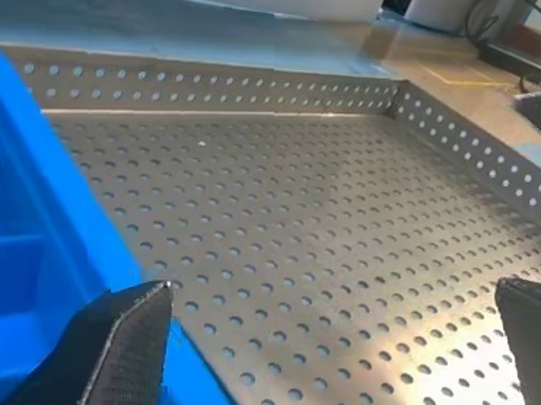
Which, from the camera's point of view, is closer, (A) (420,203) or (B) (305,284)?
(B) (305,284)

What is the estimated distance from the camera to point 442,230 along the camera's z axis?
0.408m

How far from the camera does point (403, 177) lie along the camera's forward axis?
468mm

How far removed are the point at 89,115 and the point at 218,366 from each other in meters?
0.219

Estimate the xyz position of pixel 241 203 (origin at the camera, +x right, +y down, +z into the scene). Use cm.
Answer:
(-1.7, 0.1, 34.9)

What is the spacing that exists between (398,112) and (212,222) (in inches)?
12.86

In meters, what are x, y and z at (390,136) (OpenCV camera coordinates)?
(0.114, -0.062, 0.545)

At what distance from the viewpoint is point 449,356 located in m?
0.285

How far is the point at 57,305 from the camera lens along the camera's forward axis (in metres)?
0.188

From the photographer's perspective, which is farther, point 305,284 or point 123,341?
point 305,284

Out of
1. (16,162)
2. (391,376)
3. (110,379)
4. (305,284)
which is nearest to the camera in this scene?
(110,379)

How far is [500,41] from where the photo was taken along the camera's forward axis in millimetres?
1150

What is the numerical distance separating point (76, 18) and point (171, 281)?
35.1 cm

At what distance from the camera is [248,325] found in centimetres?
25.7

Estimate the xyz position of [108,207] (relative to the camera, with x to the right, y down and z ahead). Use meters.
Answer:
(-0.085, 0.003, 0.303)

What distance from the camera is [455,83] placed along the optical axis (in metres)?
0.804

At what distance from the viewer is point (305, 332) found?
0.266 metres

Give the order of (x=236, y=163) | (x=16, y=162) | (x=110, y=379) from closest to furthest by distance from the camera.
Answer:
(x=110, y=379), (x=16, y=162), (x=236, y=163)

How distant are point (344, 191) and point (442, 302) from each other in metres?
0.116

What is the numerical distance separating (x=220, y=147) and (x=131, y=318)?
0.330 m

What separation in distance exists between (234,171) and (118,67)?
10.2 cm

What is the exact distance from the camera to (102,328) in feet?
0.258

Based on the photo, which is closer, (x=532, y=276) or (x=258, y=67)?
(x=532, y=276)
